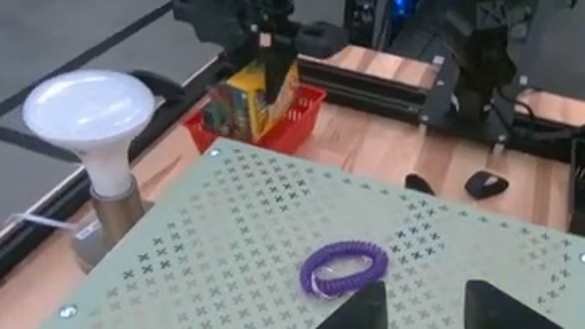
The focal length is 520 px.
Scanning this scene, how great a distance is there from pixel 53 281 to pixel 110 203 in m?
0.099

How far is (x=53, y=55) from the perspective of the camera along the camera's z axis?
2.637 metres

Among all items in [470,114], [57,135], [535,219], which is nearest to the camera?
[57,135]

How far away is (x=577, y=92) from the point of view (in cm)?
245.4

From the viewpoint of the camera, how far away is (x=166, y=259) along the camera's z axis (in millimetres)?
356

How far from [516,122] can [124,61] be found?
2217 mm

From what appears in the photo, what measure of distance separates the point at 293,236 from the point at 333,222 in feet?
0.107

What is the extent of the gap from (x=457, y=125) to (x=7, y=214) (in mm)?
1592

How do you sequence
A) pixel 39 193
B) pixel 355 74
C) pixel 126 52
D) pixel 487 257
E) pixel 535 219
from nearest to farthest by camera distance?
pixel 487 257
pixel 535 219
pixel 355 74
pixel 39 193
pixel 126 52

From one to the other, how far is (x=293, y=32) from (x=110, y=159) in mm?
212

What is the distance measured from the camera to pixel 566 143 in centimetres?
64.9

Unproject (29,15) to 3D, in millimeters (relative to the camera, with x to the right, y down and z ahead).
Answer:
(-1303, -744, 2959)

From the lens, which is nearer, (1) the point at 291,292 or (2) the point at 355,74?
(1) the point at 291,292

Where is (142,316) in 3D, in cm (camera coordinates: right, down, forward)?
(-8.8, 9.1, 32.1)

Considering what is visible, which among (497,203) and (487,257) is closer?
(487,257)

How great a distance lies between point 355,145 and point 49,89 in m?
0.366

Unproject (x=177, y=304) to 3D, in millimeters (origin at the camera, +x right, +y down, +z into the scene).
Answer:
(-69, 86, 328)

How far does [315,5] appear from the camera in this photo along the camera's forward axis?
10.164 ft

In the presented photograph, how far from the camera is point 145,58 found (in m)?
2.627

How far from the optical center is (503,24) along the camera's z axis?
23.91 inches

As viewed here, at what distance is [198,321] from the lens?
317 millimetres

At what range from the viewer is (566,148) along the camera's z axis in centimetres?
65.1
